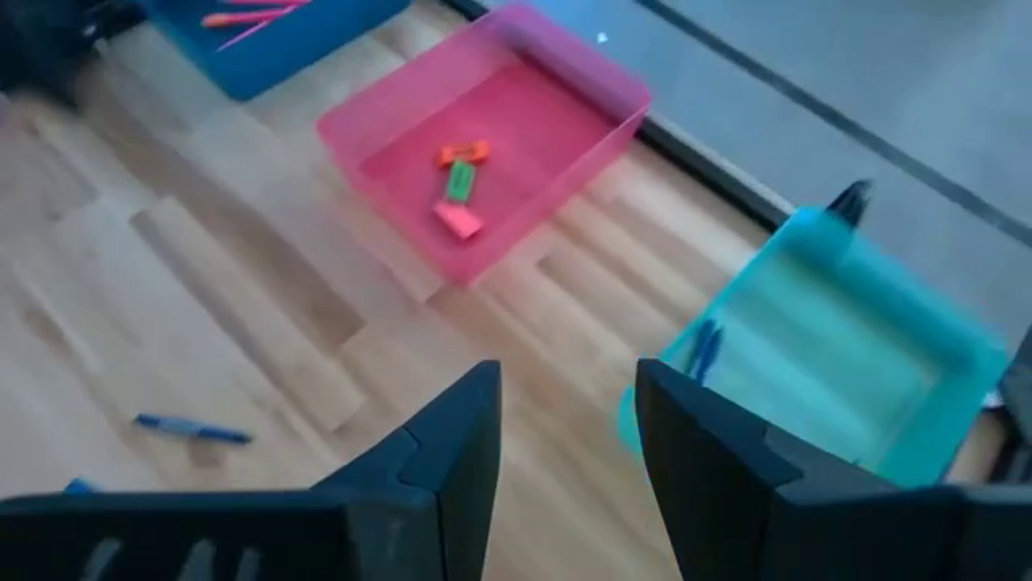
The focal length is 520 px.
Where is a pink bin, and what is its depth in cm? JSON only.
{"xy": [513, 87], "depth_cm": 56.6}
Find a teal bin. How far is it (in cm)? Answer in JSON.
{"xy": [855, 360], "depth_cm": 45.2}
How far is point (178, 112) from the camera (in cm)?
52.5
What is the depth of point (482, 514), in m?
0.08
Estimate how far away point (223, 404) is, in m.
0.40
